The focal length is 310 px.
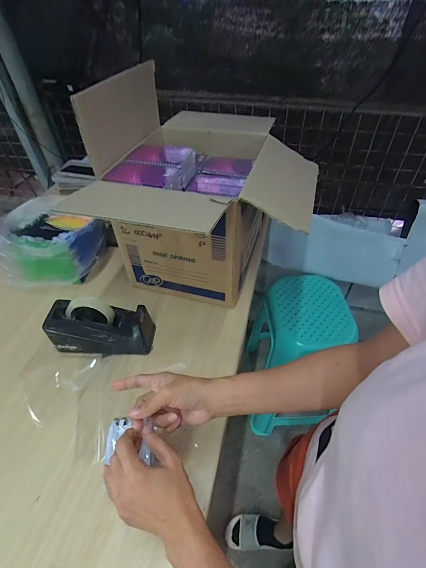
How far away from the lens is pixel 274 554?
3.653 feet

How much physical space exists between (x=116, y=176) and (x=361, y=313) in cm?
139.0

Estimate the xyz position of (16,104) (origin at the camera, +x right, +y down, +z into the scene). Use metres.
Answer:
(-0.731, -0.666, 1.148)

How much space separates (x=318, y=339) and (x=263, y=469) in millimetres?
699

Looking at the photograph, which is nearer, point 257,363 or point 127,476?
point 127,476

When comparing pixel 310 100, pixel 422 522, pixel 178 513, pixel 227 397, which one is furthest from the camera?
pixel 310 100

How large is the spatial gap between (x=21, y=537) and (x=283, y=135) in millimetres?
1238

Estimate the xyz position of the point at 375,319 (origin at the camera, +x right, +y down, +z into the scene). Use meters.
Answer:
(0.830, 0.183, 1.576)

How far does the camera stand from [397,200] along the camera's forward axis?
1215 millimetres

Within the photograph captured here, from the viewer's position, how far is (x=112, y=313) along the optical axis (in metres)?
0.645

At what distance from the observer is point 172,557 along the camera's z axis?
323mm

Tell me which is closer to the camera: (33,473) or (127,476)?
(127,476)

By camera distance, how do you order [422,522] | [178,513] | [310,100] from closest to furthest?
[422,522], [178,513], [310,100]

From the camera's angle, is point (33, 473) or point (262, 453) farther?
point (262, 453)

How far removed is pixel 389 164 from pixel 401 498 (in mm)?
1198

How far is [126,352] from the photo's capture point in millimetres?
668

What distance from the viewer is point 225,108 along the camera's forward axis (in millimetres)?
1046

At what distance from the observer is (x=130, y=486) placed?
0.329 m

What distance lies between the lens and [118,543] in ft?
1.458

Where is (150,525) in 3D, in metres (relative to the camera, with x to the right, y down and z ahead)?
(-0.067, 0.258, 0.330)

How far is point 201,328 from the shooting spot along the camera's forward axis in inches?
29.45

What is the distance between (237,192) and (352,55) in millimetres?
744

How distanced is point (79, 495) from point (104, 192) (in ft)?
1.723
